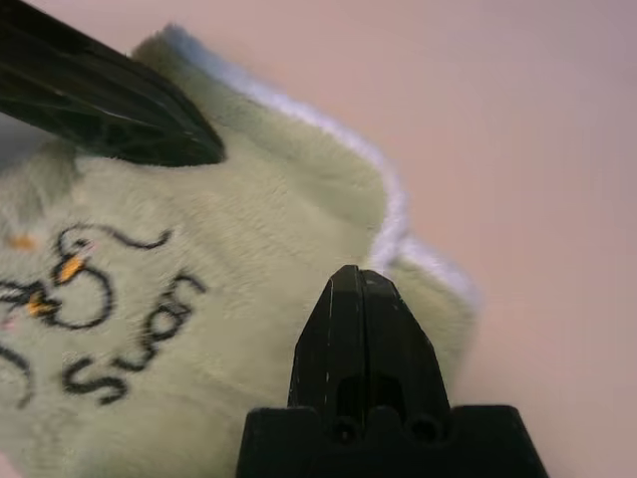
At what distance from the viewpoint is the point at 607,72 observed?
0.964 ft

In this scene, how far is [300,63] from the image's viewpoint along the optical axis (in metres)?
0.239

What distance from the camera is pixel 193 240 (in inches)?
5.48

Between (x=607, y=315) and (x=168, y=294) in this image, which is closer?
(x=168, y=294)

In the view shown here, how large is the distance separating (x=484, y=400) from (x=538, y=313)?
0.168ft

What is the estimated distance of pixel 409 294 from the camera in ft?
0.462

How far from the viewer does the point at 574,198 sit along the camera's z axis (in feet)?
0.710

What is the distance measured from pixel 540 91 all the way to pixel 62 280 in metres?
0.294

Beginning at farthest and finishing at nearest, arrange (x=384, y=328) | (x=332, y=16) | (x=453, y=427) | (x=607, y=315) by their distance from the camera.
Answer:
1. (x=332, y=16)
2. (x=607, y=315)
3. (x=384, y=328)
4. (x=453, y=427)

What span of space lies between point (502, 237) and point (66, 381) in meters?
0.188

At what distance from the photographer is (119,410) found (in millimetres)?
116

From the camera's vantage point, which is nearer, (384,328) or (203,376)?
(384,328)

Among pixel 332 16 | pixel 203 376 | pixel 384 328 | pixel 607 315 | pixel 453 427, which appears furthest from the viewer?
pixel 332 16

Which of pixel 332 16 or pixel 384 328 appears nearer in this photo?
pixel 384 328

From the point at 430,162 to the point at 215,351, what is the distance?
149 mm

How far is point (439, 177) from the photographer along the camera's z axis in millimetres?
208

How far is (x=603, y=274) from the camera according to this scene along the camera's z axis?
7.55 inches

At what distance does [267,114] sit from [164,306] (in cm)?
8.4

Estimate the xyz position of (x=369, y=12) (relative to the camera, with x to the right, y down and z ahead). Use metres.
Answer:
(0.037, -0.162, 0.283)

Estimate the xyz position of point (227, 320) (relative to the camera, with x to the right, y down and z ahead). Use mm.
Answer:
(-30, 27, 130)

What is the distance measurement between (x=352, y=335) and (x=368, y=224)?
7.1 centimetres

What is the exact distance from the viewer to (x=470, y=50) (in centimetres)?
27.8

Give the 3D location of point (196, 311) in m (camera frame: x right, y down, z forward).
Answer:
(-0.040, 0.024, 0.130)
